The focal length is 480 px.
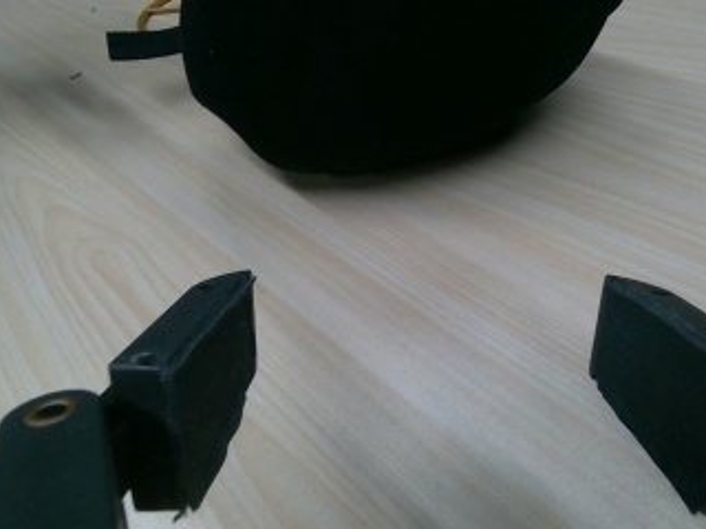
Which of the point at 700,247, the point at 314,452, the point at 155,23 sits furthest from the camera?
the point at 155,23

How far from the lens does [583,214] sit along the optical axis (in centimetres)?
18.3

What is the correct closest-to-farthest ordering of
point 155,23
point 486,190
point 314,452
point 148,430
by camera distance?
point 148,430
point 314,452
point 486,190
point 155,23

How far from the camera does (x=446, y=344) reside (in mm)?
153

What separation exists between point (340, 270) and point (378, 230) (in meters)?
0.024

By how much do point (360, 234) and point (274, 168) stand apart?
0.067 metres

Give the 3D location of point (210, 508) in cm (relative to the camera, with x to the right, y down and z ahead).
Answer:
(-3.8, 6.6, 13.1)

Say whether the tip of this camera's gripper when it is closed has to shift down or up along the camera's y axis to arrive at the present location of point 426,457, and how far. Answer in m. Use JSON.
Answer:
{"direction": "down", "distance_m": 0.047}

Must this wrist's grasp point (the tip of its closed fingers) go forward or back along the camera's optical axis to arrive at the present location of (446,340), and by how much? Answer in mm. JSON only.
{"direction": "forward", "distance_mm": 43}

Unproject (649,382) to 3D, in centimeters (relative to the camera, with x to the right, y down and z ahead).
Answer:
(4.9, 2.0, 7.7)

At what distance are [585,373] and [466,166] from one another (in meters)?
0.108

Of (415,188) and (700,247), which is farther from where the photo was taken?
(415,188)

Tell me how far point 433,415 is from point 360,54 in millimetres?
119

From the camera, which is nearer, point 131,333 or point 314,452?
point 314,452

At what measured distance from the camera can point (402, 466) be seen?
0.130 metres

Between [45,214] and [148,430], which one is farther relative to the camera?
[45,214]

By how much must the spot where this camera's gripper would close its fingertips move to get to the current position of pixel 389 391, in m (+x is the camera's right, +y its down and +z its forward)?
(-0.003, 0.032, 0.034)

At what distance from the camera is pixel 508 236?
7.14 inches

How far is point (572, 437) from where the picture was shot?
0.127 metres

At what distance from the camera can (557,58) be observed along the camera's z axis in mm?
185

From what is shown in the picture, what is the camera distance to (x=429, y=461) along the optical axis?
0.130m

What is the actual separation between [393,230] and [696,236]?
0.111m

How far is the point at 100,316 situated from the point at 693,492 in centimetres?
18.9

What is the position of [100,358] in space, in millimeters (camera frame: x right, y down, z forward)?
(-89, 33, 173)

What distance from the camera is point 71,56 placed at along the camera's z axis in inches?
14.93

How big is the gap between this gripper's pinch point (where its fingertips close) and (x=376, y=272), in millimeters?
67

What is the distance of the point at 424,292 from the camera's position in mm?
169
